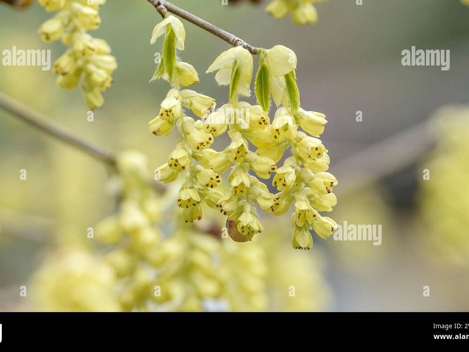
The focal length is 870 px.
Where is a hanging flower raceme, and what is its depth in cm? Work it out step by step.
Pixel: (185, 126)
Edges: (167, 17), (199, 218)
Apparent size = √((199 − 167)² + (218 − 17)²) = 204 px
Physical size ≈ 3.9 cm
Depth = focal length × physical size / apparent size = 870 × 3.9 / 204 = 16.6 cm
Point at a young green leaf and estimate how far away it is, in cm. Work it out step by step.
Pixel: (169, 53)
Edges: (169, 24), (171, 83)
Apparent size = √((171 − 169)² + (83 − 24)²) = 59 px
Physical size ≈ 1.1 cm
Depth = focal length × physical size / apparent size = 870 × 1.1 / 59 = 16.2 cm
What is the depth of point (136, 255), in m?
0.23
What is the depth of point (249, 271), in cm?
24.3
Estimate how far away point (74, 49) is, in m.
0.18
